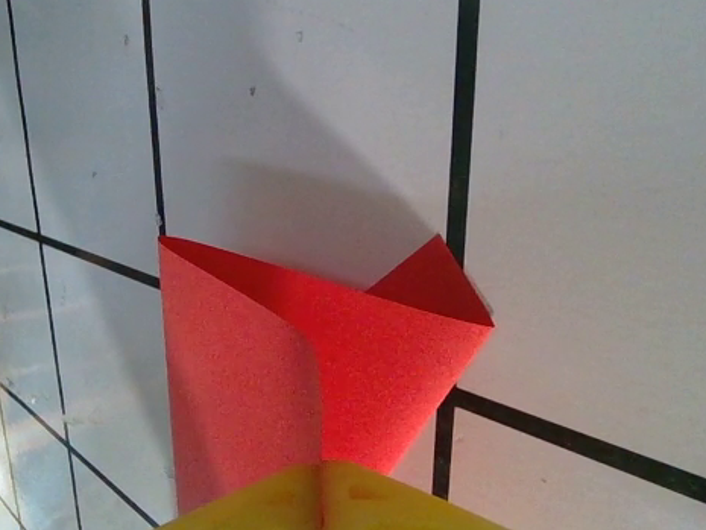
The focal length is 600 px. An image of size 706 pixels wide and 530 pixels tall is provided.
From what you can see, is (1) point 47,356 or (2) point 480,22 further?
(1) point 47,356

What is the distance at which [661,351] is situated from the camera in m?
0.090

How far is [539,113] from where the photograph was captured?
0.095m

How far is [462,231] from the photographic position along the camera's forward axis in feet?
0.355

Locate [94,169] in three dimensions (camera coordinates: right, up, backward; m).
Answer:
(-0.087, 0.032, -0.197)

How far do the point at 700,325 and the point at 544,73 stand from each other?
43mm

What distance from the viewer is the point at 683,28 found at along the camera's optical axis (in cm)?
8.1

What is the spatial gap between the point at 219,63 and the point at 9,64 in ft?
0.456

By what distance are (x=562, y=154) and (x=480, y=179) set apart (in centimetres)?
1.4

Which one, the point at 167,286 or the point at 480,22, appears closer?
the point at 480,22

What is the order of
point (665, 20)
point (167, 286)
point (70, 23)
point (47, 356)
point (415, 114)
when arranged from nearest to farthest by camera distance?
point (665, 20) < point (415, 114) < point (167, 286) < point (70, 23) < point (47, 356)

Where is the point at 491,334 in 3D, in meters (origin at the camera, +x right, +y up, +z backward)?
(0.024, -0.012, -0.109)

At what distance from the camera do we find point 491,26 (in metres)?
0.097

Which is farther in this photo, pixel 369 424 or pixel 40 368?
pixel 40 368

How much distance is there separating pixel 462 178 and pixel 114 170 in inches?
5.01

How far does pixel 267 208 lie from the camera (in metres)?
0.142

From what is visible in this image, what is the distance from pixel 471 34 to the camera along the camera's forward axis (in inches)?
3.94

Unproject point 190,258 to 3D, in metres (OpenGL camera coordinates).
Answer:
(-0.035, 0.001, -0.127)

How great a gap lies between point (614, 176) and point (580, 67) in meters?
0.017

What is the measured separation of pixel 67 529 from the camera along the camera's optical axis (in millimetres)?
296

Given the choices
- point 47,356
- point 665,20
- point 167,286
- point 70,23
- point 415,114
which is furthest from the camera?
point 47,356

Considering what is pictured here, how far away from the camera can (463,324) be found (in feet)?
0.357

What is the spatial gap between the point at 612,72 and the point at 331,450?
0.083 metres
